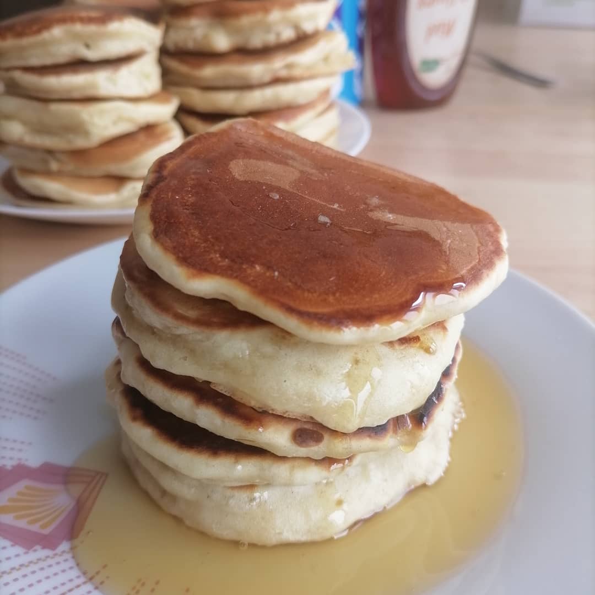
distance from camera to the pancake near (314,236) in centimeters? Approximately 26.5 cm.
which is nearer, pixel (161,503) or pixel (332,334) Pixel (332,334), it seems.
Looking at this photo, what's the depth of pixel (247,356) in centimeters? It's 25.7 cm away.
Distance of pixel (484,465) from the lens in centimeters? About 30.6 cm.
